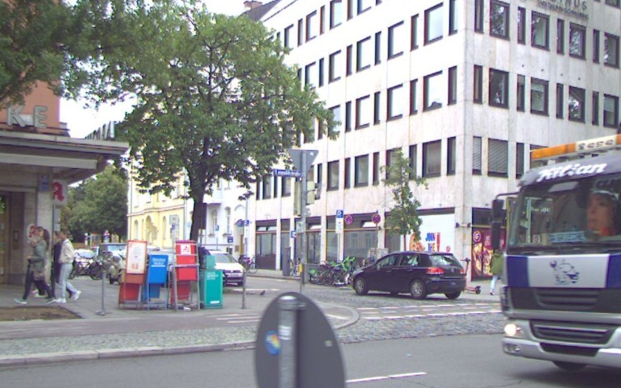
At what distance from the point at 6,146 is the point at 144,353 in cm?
1030

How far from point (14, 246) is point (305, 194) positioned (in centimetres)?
940

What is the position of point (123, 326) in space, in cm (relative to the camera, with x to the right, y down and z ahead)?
(-341, 231, 1207)

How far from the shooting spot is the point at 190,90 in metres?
24.3

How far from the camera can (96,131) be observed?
2040 cm

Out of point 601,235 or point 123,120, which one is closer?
point 601,235

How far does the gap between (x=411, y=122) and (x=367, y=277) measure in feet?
50.2

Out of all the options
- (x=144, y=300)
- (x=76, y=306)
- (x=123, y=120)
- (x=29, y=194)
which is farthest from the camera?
(x=123, y=120)

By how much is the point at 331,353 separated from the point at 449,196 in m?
24.7

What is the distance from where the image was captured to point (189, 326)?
1201 centimetres

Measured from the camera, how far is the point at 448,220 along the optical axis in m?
33.6

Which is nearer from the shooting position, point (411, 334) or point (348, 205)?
point (411, 334)

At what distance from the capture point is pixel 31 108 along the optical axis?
1752cm

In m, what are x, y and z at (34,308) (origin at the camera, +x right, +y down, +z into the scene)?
(-5.95, 2.35, 14.18)

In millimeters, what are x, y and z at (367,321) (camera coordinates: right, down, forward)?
(1127, 2497, 13805)

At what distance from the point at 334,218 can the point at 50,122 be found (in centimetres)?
2004

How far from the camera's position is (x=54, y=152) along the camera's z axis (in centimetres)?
1799

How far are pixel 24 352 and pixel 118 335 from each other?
1.88 meters

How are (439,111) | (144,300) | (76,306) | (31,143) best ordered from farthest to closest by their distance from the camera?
(439,111) → (31,143) → (144,300) → (76,306)

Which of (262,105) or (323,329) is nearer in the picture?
(323,329)

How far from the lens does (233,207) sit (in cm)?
5601

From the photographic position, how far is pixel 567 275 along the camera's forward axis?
332 inches

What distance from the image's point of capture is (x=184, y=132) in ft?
71.1
